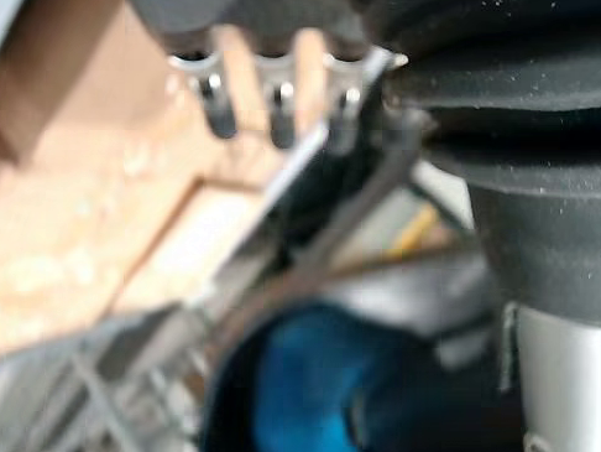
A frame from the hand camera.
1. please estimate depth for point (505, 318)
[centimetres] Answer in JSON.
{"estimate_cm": 7.8}
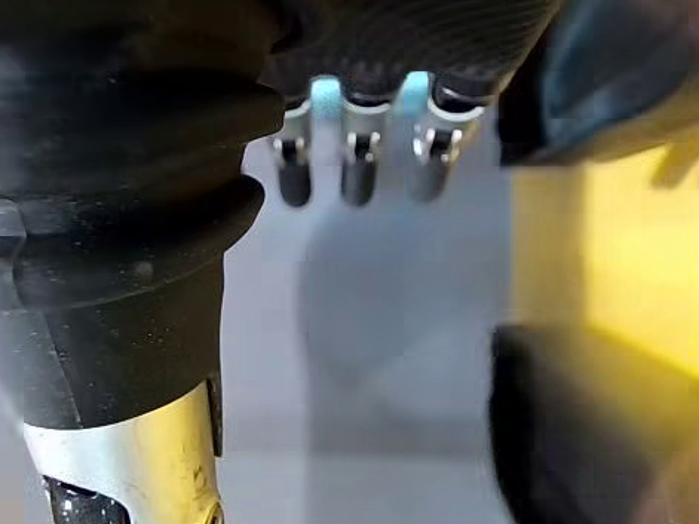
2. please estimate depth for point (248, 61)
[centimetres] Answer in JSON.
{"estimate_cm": 6.1}
